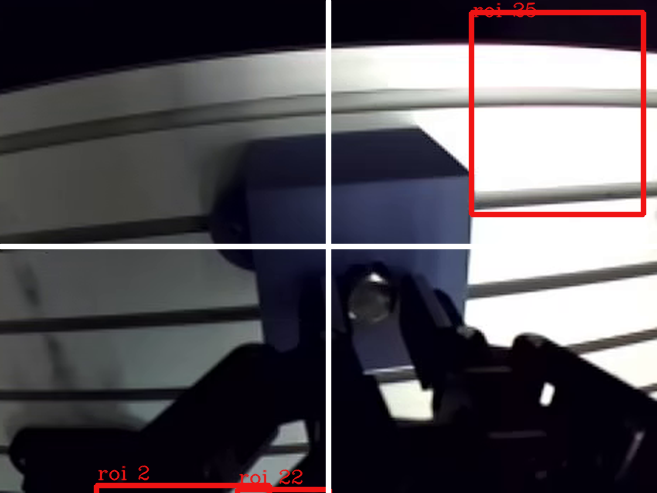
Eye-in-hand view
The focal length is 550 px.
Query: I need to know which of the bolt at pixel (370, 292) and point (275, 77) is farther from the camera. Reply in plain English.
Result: The farther one is point (275, 77).
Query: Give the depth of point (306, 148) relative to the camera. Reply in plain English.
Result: It's 0.216 metres away.
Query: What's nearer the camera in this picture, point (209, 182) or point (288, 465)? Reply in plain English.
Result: Point (209, 182) is closest.
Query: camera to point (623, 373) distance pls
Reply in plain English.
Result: 0.316 metres or so.
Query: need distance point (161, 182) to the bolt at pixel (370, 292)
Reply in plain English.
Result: That's roughly 0.114 metres.
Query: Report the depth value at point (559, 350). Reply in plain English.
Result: Roughly 0.132 metres.
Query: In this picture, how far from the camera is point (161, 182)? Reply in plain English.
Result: Its depth is about 0.234 metres.
